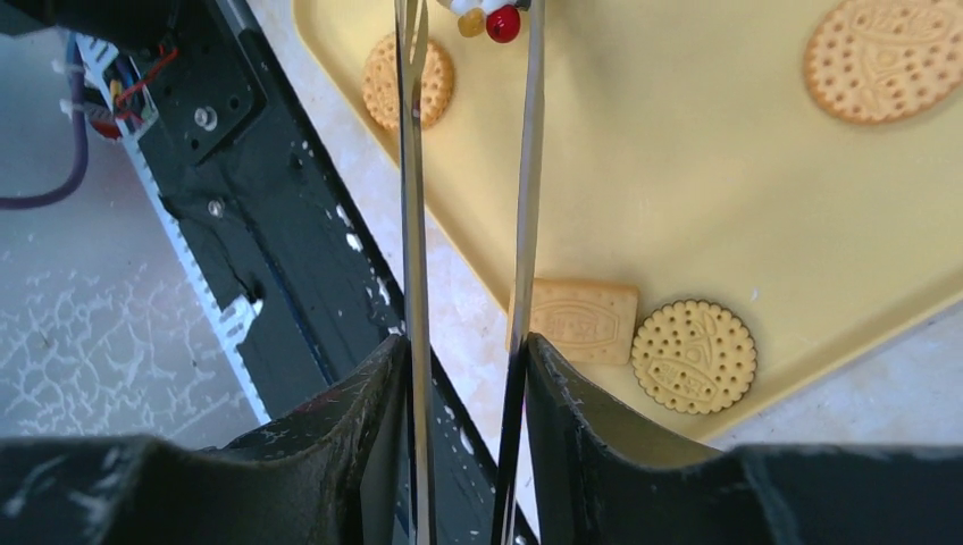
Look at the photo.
In a left-to-right scan of the image, is the brown biscuit located at (693, 346) met after or before the midpoint?
=> After
Does a leftward nudge carry the brown biscuit located at (693, 346) away from the centre or toward the centre of the image?
=> Toward the centre
If I slice the image with a vertical cut through the gripper, which piece, left or right, would contain the rectangular biscuit located at (583, 309)?
=> Right
